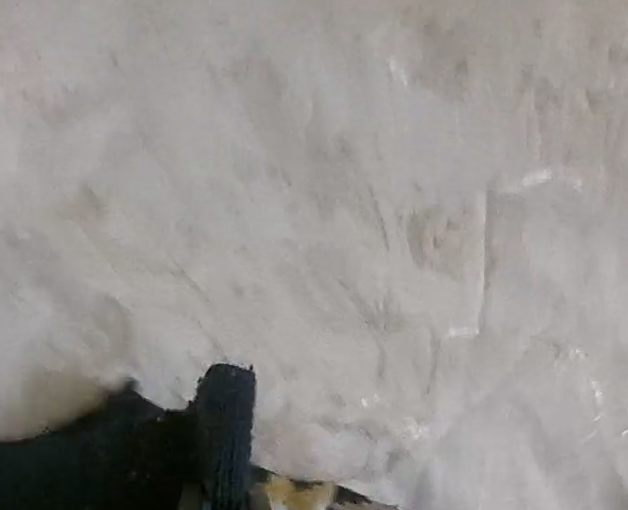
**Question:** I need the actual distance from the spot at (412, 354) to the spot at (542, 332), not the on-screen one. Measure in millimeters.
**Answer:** approx. 47 millimeters

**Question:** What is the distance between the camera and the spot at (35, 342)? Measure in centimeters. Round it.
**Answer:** approx. 27 centimeters

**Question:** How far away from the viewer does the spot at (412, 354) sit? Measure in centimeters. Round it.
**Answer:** approx. 24 centimeters

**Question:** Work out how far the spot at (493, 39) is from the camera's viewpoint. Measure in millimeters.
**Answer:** approx. 367 millimeters

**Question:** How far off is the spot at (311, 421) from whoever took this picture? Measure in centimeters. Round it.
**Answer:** approx. 23 centimeters

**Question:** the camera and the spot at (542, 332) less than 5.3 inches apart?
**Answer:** no

